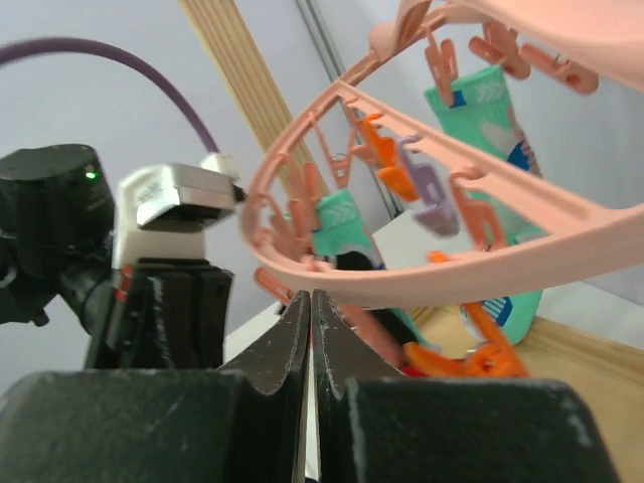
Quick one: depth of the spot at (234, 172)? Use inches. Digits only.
9

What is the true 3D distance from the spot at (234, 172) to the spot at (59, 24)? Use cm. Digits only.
62

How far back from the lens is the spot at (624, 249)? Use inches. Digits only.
4

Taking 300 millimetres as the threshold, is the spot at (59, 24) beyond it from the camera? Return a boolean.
true

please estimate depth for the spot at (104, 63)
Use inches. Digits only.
26

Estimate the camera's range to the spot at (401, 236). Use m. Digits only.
0.87

